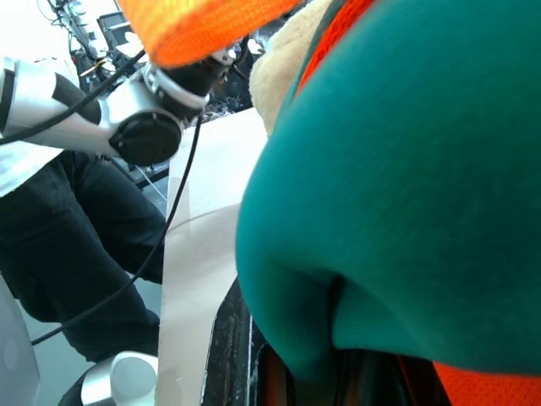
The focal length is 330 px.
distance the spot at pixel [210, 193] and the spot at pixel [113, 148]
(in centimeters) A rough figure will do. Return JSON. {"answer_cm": 17}
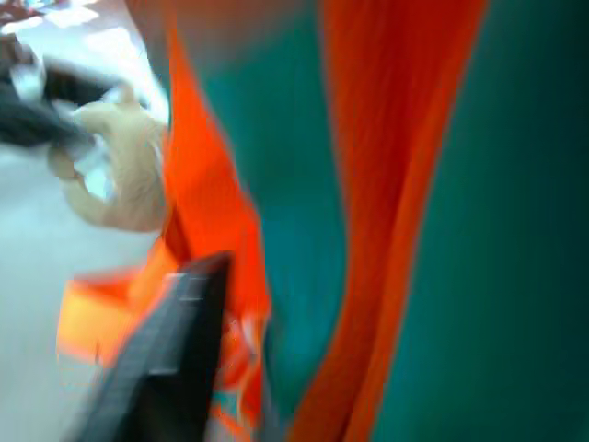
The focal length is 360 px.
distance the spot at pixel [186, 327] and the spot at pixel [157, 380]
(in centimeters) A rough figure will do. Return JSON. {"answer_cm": 1}
